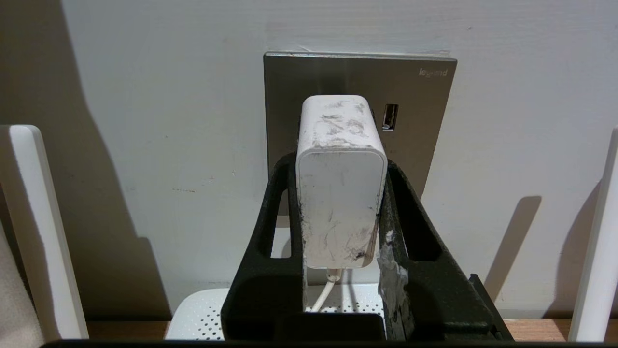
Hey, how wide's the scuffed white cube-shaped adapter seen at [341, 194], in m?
About 0.029 m.
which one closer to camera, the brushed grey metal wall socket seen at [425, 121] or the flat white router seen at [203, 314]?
The brushed grey metal wall socket.
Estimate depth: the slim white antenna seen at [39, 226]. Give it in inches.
About 4.3 in.
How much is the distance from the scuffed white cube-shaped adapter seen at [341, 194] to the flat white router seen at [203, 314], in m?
About 0.143 m.
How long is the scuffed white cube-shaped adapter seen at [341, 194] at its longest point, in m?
About 0.072 m.
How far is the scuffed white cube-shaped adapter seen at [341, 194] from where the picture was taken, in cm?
About 10.8 cm.
